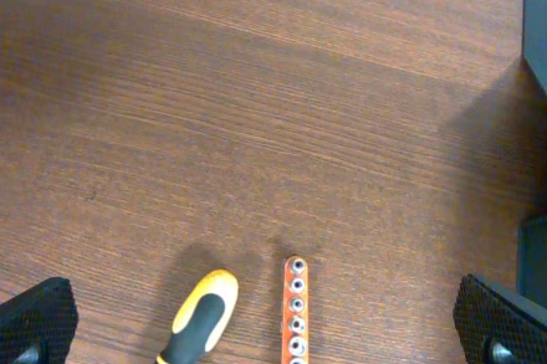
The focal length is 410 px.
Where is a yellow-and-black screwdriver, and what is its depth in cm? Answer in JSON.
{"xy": [202, 317], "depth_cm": 24.7}
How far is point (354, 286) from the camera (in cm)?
28.9
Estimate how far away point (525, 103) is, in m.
0.359
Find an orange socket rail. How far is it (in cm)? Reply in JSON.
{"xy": [296, 267], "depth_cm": 27.3}
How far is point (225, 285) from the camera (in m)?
0.255
